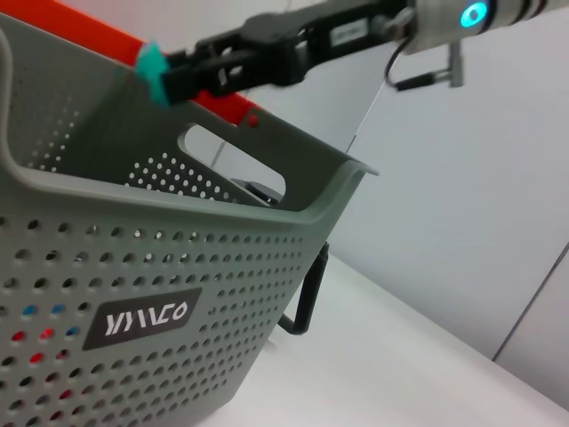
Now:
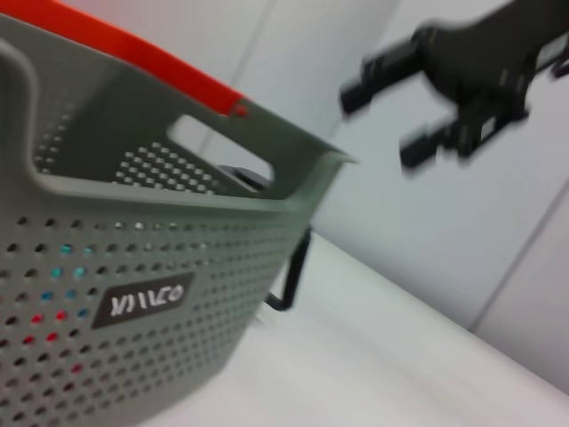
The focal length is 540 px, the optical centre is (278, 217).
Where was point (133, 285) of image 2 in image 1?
[132, 300]
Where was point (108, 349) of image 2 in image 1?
[102, 373]
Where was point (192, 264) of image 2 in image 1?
[198, 279]
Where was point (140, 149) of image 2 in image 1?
[149, 160]
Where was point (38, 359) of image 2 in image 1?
[21, 383]
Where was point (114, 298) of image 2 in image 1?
[109, 315]
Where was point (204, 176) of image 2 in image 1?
[215, 189]
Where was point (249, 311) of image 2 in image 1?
[261, 334]
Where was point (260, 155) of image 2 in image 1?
[275, 166]
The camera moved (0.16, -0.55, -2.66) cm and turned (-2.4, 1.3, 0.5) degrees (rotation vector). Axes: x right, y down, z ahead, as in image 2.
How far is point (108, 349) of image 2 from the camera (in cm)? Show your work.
Match in image 1: (102, 373)
Lens distortion: small
Without the rotation = (102, 373) rotated by (2.4, -1.3, -0.5) degrees = (92, 351)
Parallax in x = 92 − 108 = -16 px
Pixels from centre = 92 − 278 = -186 px
Depth = (focal length × move right − pixels from centre × move ahead) / parallax = (540 × 0.16 − (-186) × (-2.66)) / (-16) = (86.4 − 494.76) / (-16) = -408.36 / (-16) = 25.5 cm
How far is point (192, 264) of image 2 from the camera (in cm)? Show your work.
Match in image 1: (198, 279)
Lens distortion: small
Without the rotation = (198, 279) rotated by (2.4, -1.3, -0.5) degrees = (186, 257)
Parallax in y = 257 − 264 = -7 px, too small to triangulate
Depth ≈ 26.9 cm
